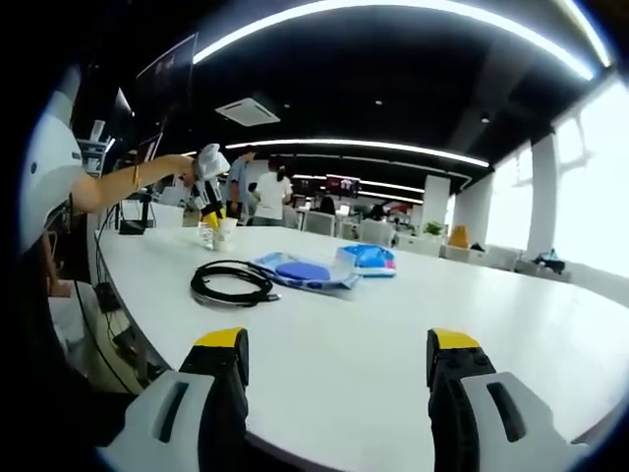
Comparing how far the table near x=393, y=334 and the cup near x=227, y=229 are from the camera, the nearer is the table.
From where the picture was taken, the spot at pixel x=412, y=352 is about 7.7 in away.
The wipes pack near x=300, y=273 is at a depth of 15.4 in.
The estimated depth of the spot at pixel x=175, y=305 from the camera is 7.6 in.
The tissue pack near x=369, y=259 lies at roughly 20.9 in from the camera.
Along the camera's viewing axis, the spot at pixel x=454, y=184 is 180.3 in out.
